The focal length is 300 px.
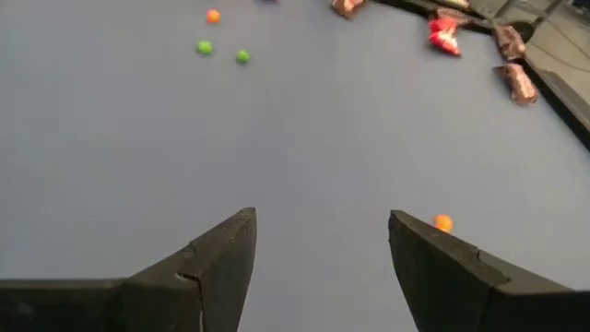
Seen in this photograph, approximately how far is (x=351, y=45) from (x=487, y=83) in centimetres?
24.0

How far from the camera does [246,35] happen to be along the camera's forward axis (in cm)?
33.0

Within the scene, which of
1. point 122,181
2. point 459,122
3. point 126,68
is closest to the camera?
point 122,181

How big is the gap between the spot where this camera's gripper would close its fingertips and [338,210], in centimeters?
12.8

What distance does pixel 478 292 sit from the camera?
6.1 cm

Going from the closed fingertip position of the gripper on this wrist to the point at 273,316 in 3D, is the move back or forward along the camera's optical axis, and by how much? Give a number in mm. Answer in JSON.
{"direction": "forward", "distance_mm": 65}

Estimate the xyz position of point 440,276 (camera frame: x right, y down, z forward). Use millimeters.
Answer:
(36, 27, 74)

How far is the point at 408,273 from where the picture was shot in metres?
0.089

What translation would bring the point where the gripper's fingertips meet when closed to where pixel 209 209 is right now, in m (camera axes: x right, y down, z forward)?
(-0.069, 0.010, 0.091)

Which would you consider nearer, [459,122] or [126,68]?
[126,68]

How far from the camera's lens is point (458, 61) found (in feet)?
1.575

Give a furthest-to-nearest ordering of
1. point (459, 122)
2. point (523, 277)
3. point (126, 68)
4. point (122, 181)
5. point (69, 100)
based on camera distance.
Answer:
1. point (459, 122)
2. point (126, 68)
3. point (69, 100)
4. point (122, 181)
5. point (523, 277)

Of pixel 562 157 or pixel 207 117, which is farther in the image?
pixel 562 157

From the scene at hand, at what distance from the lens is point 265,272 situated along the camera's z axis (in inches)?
7.40

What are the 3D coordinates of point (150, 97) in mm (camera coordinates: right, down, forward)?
(-118, -56, 238)

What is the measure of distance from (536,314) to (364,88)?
321 mm

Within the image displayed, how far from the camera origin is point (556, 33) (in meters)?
4.096

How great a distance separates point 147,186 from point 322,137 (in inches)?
5.92

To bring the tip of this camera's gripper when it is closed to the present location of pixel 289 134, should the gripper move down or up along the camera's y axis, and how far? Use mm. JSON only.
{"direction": "up", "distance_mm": 48}

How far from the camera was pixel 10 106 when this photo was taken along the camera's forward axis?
196 mm

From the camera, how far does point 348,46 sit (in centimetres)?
39.1

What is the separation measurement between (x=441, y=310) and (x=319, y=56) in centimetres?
32.5

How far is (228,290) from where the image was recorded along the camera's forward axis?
0.241 feet

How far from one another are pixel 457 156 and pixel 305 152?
18.5 centimetres

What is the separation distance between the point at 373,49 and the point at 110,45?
0.313 m

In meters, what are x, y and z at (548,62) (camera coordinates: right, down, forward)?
(2.856, -1.195, 3.360)

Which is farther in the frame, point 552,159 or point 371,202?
point 552,159
